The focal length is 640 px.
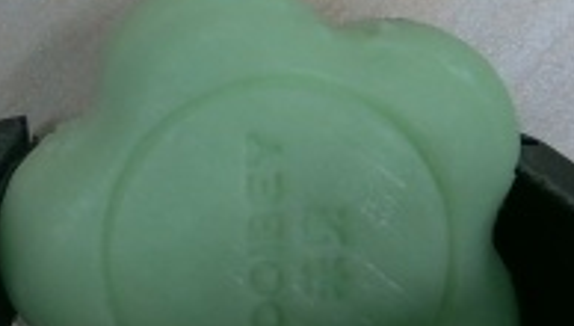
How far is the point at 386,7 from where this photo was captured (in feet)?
0.348

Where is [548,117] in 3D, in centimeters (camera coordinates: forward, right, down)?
(11.3, 4.2, -0.8)

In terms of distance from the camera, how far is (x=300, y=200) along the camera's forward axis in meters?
0.070

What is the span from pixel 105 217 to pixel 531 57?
76 millimetres

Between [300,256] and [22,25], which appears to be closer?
[300,256]

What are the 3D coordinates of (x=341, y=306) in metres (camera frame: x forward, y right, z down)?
(0.073, 0.006, 0.016)

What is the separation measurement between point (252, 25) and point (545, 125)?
63 mm

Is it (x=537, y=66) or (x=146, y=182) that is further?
(x=537, y=66)

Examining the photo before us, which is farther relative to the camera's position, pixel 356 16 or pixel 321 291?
pixel 356 16

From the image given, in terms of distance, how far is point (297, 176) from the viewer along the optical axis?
0.228 feet

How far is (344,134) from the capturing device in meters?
0.070

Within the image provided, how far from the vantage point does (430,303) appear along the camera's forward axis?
0.250 ft

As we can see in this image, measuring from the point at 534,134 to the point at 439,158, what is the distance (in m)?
0.045

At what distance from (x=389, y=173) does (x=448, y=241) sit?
0.011 metres

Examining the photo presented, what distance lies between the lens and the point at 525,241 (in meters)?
0.085

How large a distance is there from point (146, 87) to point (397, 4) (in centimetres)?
5.4

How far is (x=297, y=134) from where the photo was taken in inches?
2.71

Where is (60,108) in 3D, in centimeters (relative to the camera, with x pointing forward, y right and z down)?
(10.0, -3.7, -0.9)

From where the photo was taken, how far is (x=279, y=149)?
6.9 centimetres

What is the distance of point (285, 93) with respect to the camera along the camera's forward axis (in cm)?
6.8

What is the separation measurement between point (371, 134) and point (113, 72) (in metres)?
0.029
